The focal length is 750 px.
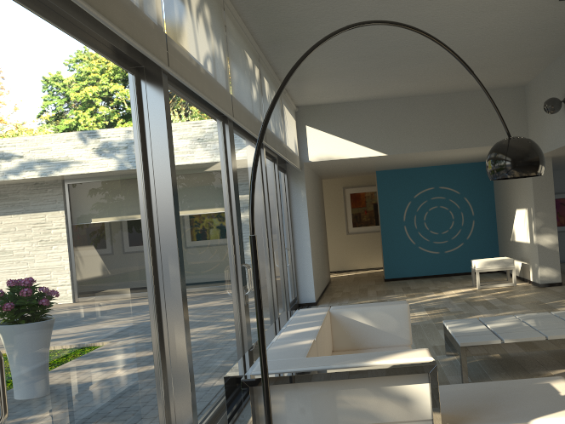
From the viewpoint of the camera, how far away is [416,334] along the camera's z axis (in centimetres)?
778

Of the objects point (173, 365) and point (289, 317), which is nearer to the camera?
point (173, 365)

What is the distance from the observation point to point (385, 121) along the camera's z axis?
11420 mm

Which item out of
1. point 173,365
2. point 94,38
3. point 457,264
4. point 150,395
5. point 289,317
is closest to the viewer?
point 94,38

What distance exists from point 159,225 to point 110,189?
581 mm

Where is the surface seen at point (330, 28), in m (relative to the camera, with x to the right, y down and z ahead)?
(0.45, -1.72, 7.13)

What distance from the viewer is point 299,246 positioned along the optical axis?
11.5 m

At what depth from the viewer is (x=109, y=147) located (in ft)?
11.3

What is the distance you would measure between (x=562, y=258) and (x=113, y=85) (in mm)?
13701

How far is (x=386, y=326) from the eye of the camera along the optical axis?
4.96 metres

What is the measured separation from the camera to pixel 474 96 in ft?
37.0

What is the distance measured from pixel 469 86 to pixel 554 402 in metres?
8.29

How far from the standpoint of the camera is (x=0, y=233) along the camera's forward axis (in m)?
2.37

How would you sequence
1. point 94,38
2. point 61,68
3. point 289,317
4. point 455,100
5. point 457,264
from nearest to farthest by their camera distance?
point 61,68 → point 94,38 → point 289,317 → point 455,100 → point 457,264

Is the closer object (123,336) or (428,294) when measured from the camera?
(123,336)

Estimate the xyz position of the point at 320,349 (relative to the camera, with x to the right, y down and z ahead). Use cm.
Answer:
(20, 72, 392)

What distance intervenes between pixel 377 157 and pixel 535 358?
6206mm

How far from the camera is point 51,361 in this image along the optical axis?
8.63ft

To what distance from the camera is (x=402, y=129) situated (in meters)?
11.4

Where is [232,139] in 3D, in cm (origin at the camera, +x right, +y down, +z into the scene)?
(-38, -56, 588)

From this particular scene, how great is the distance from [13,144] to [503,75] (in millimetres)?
8744

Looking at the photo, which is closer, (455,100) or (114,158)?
(114,158)

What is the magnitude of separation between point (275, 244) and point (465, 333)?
3.69m
